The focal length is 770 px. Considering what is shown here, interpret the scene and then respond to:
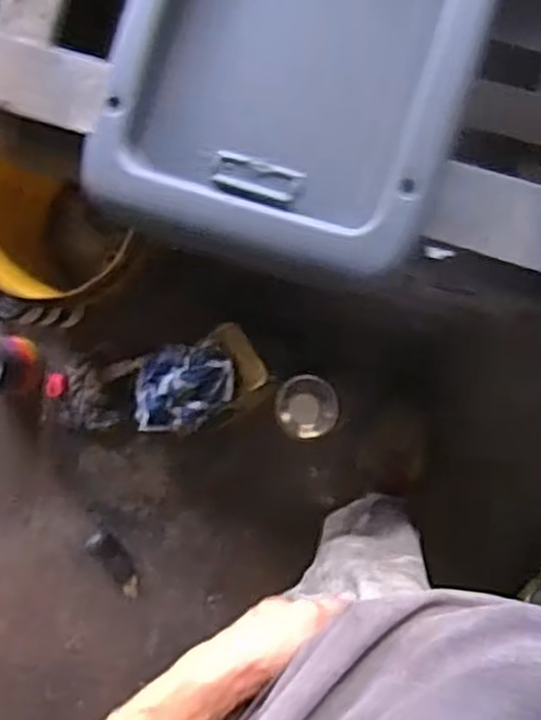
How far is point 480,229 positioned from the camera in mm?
600

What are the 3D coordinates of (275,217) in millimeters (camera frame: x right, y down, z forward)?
(5, -117, 629)

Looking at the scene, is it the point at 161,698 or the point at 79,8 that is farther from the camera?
the point at 79,8

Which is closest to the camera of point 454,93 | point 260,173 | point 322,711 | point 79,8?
point 322,711

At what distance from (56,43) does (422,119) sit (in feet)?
1.149

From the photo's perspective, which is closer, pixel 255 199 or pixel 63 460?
pixel 255 199

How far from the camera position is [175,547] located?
134.5cm

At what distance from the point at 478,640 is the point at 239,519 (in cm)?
88.2

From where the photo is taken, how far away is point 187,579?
133.0cm

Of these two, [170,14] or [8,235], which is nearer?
[170,14]

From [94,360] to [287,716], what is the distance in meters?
1.005

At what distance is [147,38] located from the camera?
25.36 inches

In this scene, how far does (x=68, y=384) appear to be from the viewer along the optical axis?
4.479ft

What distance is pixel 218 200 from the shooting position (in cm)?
64.3

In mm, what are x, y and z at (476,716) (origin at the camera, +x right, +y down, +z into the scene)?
(88, 151, 323)

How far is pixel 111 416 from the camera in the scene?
1.357 m

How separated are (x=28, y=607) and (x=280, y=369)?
618 millimetres

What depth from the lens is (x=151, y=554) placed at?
1355mm

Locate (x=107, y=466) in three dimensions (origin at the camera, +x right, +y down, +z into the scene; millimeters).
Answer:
(-275, 182, 1366)

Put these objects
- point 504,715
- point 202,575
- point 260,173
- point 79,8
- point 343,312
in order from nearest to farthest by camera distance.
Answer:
point 504,715, point 260,173, point 79,8, point 343,312, point 202,575

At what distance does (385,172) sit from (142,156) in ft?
0.662

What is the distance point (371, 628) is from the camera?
0.445m

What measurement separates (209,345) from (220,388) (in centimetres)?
6.5
